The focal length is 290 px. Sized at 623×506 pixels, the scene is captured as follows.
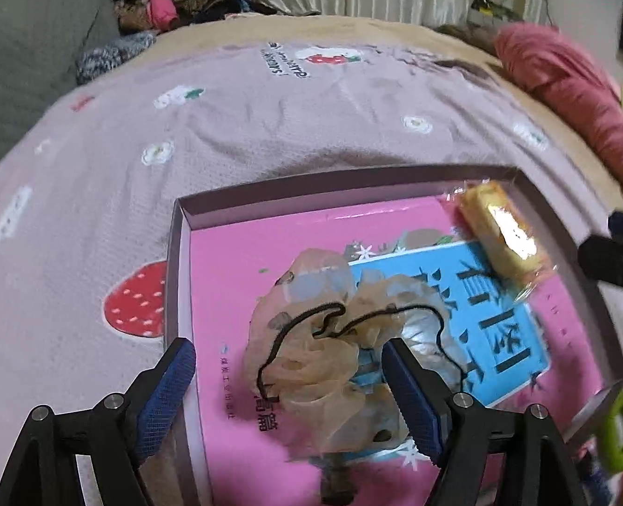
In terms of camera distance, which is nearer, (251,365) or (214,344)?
(251,365)

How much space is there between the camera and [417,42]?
0.705 metres

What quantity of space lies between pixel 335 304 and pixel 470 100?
1.437ft

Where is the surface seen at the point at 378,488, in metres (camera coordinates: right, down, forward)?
(0.036, 0.118, 0.106)

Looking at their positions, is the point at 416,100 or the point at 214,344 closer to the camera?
the point at 214,344

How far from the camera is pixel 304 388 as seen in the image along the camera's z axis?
104mm

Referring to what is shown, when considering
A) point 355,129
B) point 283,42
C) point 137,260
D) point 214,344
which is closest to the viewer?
point 214,344

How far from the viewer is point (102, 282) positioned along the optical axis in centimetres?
16.2

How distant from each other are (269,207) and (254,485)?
0.172m

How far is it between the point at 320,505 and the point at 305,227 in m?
0.171

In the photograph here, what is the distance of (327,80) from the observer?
347 millimetres

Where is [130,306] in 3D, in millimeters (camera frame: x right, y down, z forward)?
(-115, 34, 156)

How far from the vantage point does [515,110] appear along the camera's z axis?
0.378 metres

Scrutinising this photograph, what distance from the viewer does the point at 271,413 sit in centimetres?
12.8

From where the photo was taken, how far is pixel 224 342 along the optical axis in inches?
5.82

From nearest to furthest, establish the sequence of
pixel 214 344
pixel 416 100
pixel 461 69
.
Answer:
pixel 214 344 → pixel 416 100 → pixel 461 69

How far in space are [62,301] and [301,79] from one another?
0.380 metres

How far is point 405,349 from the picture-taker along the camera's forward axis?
106mm

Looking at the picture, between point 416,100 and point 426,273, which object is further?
point 416,100

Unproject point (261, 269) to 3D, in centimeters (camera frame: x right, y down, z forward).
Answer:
(-3.1, 1.0, 17.6)

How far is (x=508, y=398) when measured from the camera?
13.1 cm

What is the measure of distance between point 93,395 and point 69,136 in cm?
37.3

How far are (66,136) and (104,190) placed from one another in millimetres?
211
